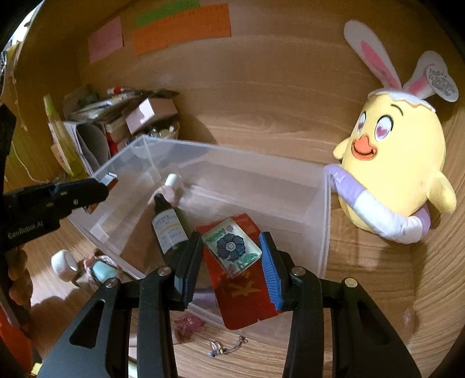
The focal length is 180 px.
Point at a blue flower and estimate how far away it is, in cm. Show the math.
Location: (231, 247)
Opposite edges: (230, 233), (232, 261)
Size in pixels = √((232 − 230)² + (261 − 233)²) = 28 px
Physical size ≈ 1.8 cm
Distance = focal length × physical size ÷ size in pixels = 180 × 1.8 ÷ 28 = 11.6 cm
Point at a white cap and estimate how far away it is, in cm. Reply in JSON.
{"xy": [173, 180], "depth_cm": 24.5}
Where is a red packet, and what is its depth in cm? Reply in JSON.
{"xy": [243, 297], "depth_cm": 9.1}
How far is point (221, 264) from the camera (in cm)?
10.6
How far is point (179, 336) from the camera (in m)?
0.122
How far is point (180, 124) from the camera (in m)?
0.336
